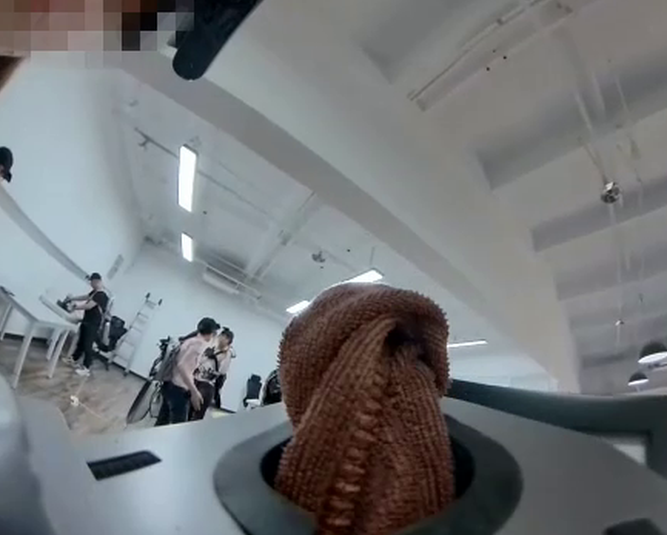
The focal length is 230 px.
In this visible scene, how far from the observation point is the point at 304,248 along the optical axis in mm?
4866

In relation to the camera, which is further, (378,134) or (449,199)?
(449,199)

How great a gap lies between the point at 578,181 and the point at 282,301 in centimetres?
715.5

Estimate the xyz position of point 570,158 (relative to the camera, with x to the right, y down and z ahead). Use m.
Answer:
(2.430, -1.214, 1.569)

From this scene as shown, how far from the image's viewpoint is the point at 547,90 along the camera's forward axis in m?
1.21

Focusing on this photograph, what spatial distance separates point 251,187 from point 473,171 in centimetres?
308.0

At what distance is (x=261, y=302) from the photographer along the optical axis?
695.2cm

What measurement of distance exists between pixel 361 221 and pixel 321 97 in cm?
74.0

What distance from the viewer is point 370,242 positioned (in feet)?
13.21

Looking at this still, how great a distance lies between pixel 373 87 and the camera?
1.47m

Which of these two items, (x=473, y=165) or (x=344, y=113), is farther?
(x=473, y=165)

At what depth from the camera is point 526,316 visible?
1.99 m

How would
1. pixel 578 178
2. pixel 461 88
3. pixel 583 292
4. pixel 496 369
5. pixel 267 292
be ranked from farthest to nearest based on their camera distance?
pixel 267 292
pixel 496 369
pixel 583 292
pixel 578 178
pixel 461 88

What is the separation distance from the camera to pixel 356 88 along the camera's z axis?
4.442 ft

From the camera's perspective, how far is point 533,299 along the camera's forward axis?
226.2 centimetres

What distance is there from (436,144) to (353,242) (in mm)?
2576

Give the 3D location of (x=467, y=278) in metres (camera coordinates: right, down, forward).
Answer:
(0.919, 0.071, 1.435)

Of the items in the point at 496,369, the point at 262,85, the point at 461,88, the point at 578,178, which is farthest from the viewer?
the point at 496,369

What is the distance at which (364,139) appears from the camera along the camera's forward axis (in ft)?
4.05

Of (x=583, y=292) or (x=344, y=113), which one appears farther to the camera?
(x=583, y=292)

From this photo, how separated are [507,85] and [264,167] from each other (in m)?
2.97

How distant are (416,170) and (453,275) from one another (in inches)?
29.78

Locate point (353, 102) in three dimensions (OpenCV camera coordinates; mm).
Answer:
(94, -1031, 1291)
